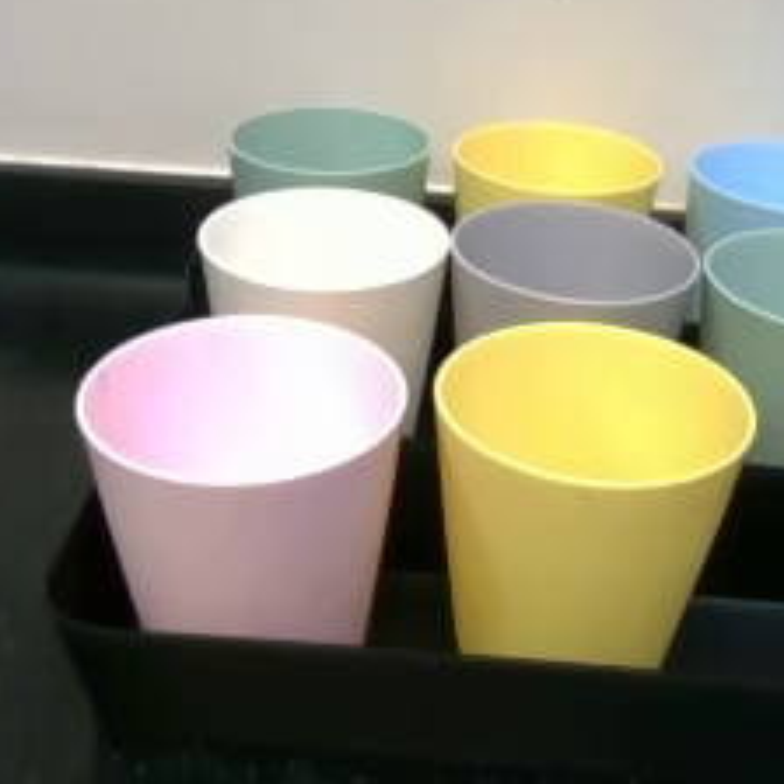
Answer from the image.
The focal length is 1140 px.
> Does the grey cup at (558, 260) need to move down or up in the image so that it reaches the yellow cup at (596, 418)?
Down
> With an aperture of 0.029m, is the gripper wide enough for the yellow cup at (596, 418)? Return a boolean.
False
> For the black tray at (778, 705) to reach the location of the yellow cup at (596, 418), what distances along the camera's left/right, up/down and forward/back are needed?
0.039m to the left, 0.069m up and 0.030m forward
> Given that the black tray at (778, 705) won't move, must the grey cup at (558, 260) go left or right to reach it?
Right
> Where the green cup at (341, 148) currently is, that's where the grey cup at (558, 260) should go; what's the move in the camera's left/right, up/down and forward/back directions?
0.077m to the left, 0.055m up and 0.065m forward
